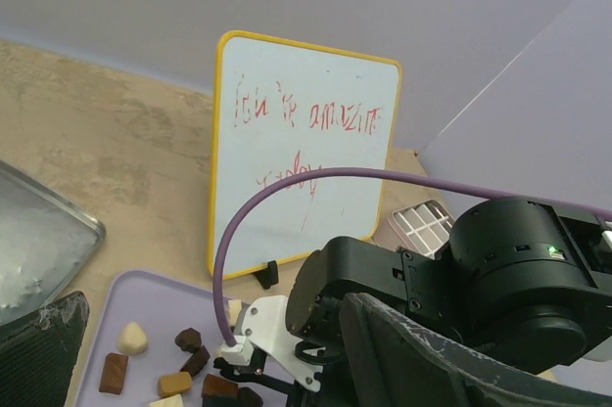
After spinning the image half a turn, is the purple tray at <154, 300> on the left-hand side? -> no
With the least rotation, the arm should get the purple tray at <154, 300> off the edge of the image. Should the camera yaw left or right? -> right
